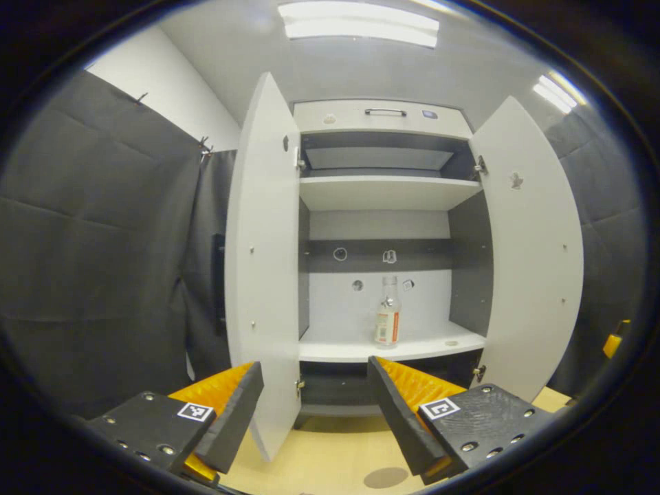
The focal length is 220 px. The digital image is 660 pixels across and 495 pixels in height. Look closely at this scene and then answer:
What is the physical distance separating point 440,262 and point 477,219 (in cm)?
25.0

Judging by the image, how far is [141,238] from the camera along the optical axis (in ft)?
2.153

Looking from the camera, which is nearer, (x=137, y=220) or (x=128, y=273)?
(x=128, y=273)

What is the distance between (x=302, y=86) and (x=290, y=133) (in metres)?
1.902

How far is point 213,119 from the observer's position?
1573mm

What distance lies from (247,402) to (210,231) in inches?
40.28

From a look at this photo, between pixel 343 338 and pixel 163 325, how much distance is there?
0.755 meters

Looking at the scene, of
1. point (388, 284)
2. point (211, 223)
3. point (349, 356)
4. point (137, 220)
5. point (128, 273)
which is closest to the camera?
point (349, 356)

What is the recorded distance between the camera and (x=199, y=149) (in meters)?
1.047

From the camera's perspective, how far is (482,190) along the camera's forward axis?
47.5cm

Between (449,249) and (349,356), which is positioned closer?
(349,356)

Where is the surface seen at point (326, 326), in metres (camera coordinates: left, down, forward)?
(0.008, 0.313, 0.725)

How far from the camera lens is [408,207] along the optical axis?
2.351 feet

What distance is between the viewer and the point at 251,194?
23.3 centimetres

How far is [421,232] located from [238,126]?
254.1 cm

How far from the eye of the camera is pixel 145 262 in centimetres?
66.5

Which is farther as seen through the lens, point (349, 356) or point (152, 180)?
point (152, 180)

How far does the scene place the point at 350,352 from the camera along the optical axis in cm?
46.4

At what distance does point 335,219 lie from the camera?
0.764 metres

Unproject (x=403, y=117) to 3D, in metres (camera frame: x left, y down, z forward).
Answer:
(-0.213, -0.407, 0.488)

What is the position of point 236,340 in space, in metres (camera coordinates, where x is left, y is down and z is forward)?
(0.094, 0.108, 0.190)

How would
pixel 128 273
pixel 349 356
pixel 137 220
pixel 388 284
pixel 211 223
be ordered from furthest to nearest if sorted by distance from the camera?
pixel 211 223 > pixel 137 220 > pixel 128 273 > pixel 388 284 > pixel 349 356

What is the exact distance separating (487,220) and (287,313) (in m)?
0.543
